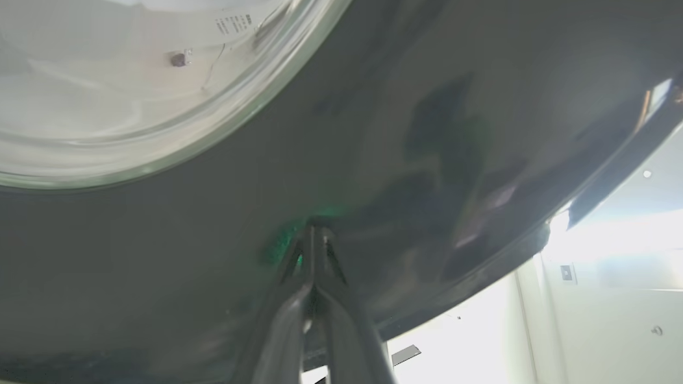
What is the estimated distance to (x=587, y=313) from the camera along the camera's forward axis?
2.437 m

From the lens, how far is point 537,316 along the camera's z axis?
2.759 m

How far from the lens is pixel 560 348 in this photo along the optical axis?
2611 mm

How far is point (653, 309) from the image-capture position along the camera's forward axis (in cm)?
203.1

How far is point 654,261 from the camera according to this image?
2.042 metres

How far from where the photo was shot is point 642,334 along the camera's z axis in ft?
6.804

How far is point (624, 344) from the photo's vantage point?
7.149 feet

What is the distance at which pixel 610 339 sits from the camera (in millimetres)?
2267

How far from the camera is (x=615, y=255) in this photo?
2.263m
